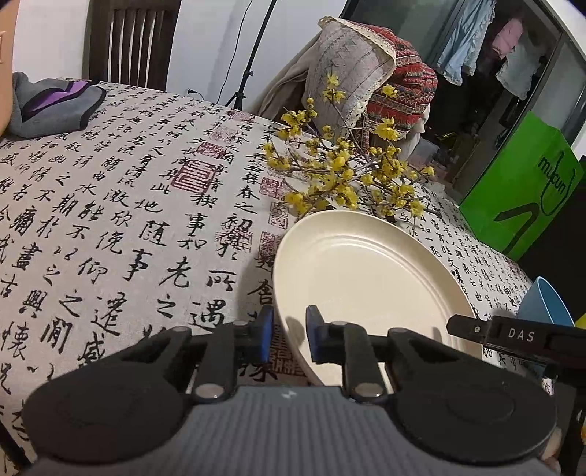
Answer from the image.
- which is deeper the spot at (287, 79) or the spot at (185, 219)
Answer in a sentence.
- I think the spot at (287, 79).
- which is deeper the spot at (400, 64) or the spot at (192, 106)
Answer in a sentence.
- I think the spot at (400, 64).
- which is deeper the spot at (230, 300) or the spot at (352, 62)
Answer in a sentence.
- I think the spot at (352, 62).
- Where along the depth axis is the spot at (85, 208), counting from the camera? (in centimeters) Tell me briefly.
- Estimated at 18.2 cm.
- How much distance lies between the spot at (230, 300) and the spot at (400, 64), point to point? (in centimeters) Tell me briefly.
- 90.6 cm or so.
- Let me check the distance from the spot at (192, 106) to the spot at (287, 79). (in centimeters) Tell me briefly.
- 64.9 cm
- Give the 3D distance separating the spot at (352, 62) and the spot at (185, 219). (in centimeters) Answer in a sentence.
- That's roughly 77.5 cm.
